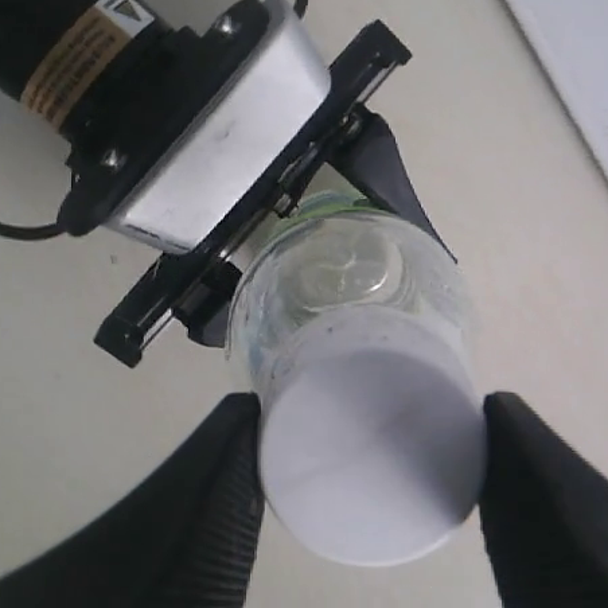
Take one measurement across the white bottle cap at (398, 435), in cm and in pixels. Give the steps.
Actual size ≈ 3.5 cm
Opposite edges: (261, 435), (484, 435)
Apparent size = 484 − 261 = 223 px
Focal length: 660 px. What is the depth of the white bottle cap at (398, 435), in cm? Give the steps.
Distance = focal length × actual size ÷ apparent size = 660 × 3.5 ÷ 223 = 10.4 cm
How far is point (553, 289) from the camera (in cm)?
36.5
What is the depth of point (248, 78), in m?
0.176
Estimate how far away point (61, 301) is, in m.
0.332
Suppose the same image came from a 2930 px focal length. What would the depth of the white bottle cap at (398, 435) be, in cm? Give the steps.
Distance = focal length × actual size ÷ apparent size = 2930 × 3.5 ÷ 223 = 46.0 cm
